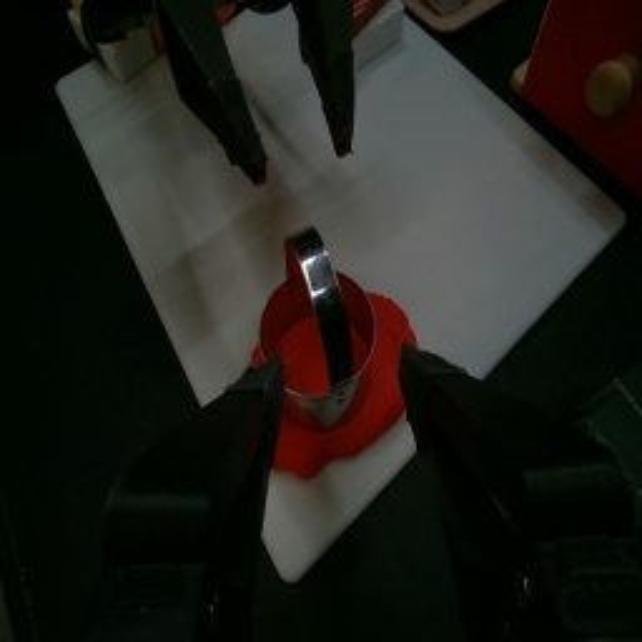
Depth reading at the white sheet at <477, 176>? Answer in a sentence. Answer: From the viewpoint of this photo, the white sheet at <477, 176> is 0.270 m away.
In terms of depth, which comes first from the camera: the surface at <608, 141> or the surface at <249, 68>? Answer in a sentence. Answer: Between the surface at <608, 141> and the surface at <249, 68>, the one closer to the camera is the surface at <608, 141>.
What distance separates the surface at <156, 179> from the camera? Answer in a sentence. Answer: From the viewpoint of this photo, the surface at <156, 179> is 0.293 m away.
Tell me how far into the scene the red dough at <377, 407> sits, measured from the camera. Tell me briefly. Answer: The red dough at <377, 407> sits 0.208 m from the camera.
